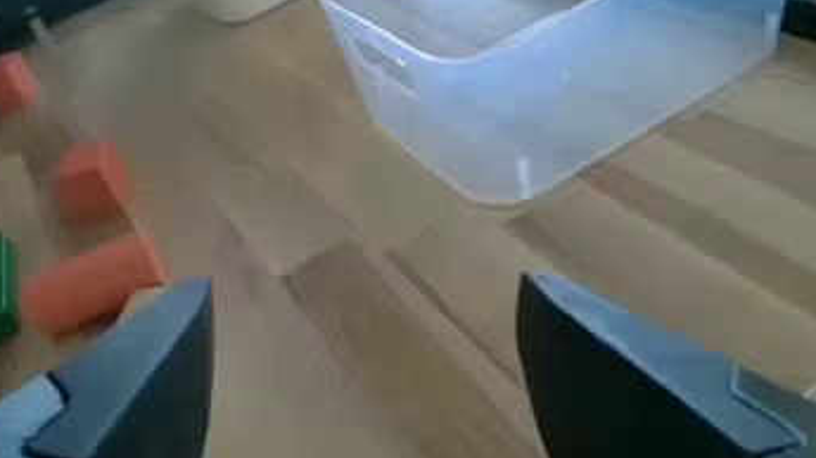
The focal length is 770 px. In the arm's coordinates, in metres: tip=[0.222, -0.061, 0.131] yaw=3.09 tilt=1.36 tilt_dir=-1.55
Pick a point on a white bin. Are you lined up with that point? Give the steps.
White bin: pixel (520, 62)
Where the gripper would land, going straight down: below the image
Error right in the image ≈ 0.055 m
Error up in the image ≈ 0.194 m
Image right, in the arm's axes = (cos(yaw), sin(yaw)) = (cos(3.09), sin(3.09)) = (-0.999, 0.052)
Image up, in the arm's axes = (-sin(yaw), cos(yaw)) = (-0.052, -0.999)
Move = error right × image right + error up × image up = 0.055 × (-0.999, 0.052) + 0.194 × (-0.052, -0.999) = (-0.065, -0.191) m
Target = tip + move = (0.222, -0.061) + (-0.065, -0.191) = (0.157, -0.252) m
Distance to move = √((-0.065)² + (-0.191)²) = 0.202 m
Lined up (within 0.02 m)? 0.202 ≥ 0.02, so no
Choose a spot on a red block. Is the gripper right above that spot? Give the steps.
Red block: pixel (79, 293)
Where the gripper would land, going straight down: below the image
Error right in the image ≈ -0.158 m
Error up in the image ≈ 0.186 m
Image right, in the arm's axes = (cos(yaw), sin(yaw)) = (cos(3.09), sin(3.09)) = (-0.999, 0.052)
Image up, in the arm's axes = (-sin(yaw), cos(yaw)) = (-0.052, -0.999)
Move = error right × image right + error up × image up = -0.158 × (-0.999, 0.052) + 0.186 × (-0.052, -0.999) = (0.148, -0.194) m
Target = tip + move = (0.222, -0.061) + (0.148, -0.194) = (0.370, -0.255) m
Distance to move = √(0.148² + (-0.194)²) = 0.244 m
Lined up (within 0.02 m)? 0.244 ≥ 0.02, so no
